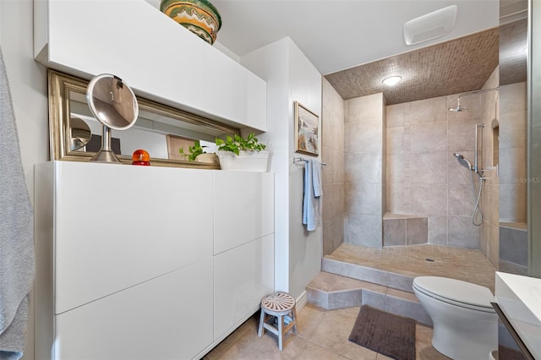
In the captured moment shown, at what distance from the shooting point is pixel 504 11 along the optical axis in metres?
0.92

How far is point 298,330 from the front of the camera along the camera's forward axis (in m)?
1.69

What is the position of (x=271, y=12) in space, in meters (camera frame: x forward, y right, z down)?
(1.54, 0.01, -1.18)

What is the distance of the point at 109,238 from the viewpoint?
2.89 feet

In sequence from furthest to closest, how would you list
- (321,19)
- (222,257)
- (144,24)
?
(321,19) → (222,257) → (144,24)

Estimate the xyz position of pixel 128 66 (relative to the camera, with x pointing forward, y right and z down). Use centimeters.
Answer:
(103, -66, -53)

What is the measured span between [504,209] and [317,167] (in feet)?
4.23

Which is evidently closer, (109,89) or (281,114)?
(109,89)

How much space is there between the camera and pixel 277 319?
1582mm

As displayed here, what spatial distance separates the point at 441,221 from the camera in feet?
10.1

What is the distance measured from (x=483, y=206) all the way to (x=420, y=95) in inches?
64.1

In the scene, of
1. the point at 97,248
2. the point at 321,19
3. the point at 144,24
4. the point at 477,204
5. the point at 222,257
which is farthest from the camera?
the point at 477,204

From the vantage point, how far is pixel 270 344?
152cm

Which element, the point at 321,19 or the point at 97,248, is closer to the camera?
the point at 97,248

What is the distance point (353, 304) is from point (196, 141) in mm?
1968

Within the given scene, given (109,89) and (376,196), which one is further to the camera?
(376,196)

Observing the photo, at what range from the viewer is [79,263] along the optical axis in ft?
2.64

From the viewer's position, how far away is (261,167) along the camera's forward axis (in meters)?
1.70

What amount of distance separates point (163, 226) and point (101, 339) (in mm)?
473

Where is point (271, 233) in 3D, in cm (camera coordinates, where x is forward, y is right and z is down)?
(181, 1, 45)

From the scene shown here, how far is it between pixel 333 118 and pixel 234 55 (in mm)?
1422

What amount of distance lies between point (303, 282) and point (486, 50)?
2652 mm

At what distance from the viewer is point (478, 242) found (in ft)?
9.36
